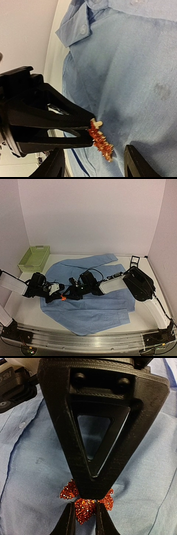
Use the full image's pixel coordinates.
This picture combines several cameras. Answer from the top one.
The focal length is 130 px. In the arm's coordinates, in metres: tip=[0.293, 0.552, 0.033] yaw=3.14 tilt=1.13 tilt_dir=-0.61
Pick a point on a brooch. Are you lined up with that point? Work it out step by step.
Brooch: at (100, 141)
Spot straight below the gripper: (114, 148)
Offset right in the picture ≈ -0.010 m
Offset up in the picture ≈ 0.004 m
Picture right, in the arm's axes = (cos(yaw), sin(yaw)) = (cos(3.14), sin(3.14)) = (-1.000, 0.002)
Picture up, in the arm's axes = (-sin(yaw), cos(yaw)) = (-0.002, -1.000)
Move = offset right × picture right + offset up × picture up = -0.010 × (-1.000, 0.002) + 0.004 × (-0.002, -1.000) = (0.010, -0.004) m
New position = tip + move = (0.293, 0.552) + (0.010, -0.004) = (0.303, 0.548) m
Length of the move = √(0.010² + (-0.004)²) = 0.011 m
Lined up (within 0.02 m)? 0.011 < 0.02, so yes
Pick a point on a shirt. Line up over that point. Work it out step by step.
Shirt: at (159, 61)
Spot straight below the gripper: (114, 148)
Offset right in the picture ≈ 0.042 m
Offset up in the picture ≈ 0.064 m
Picture right, in the arm's axes = (cos(yaw), sin(yaw)) = (cos(3.14), sin(3.14)) = (-1.000, 0.002)
Picture up, in the arm's axes = (-sin(yaw), cos(yaw)) = (-0.002, -1.000)
Move = offset right × picture right + offset up × picture up = 0.042 × (-1.000, 0.002) + 0.064 × (-0.002, -1.000) = (-0.042, -0.064) m
New position = tip + move = (0.293, 0.552) + (-0.042, -0.064) = (0.251, 0.488) m
Length of the move = √((-0.042)² + (-0.064)²) = 0.077 m
Lined up already (within 0.02 m)? 0.077 ≥ 0.02, so no
